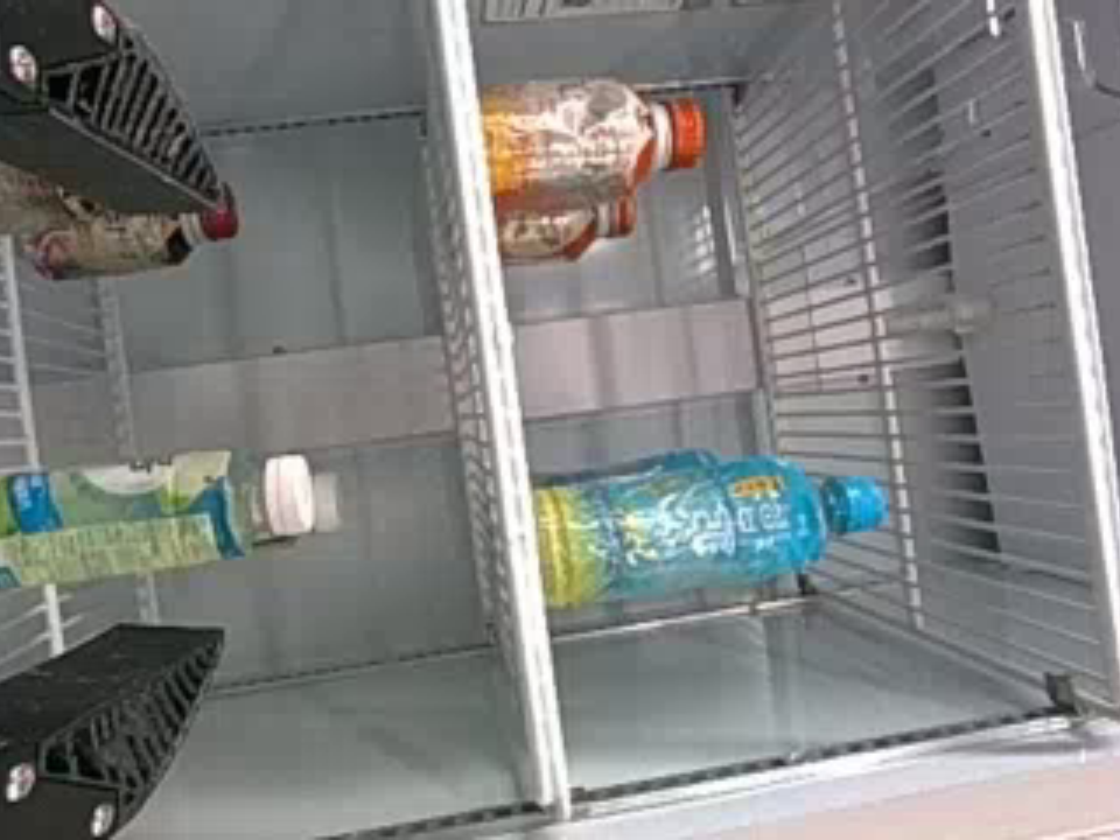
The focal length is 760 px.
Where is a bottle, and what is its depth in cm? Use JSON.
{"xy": [64, 526], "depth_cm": 36.1}
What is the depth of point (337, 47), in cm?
52.6
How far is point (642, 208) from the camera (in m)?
0.710
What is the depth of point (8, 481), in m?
0.365
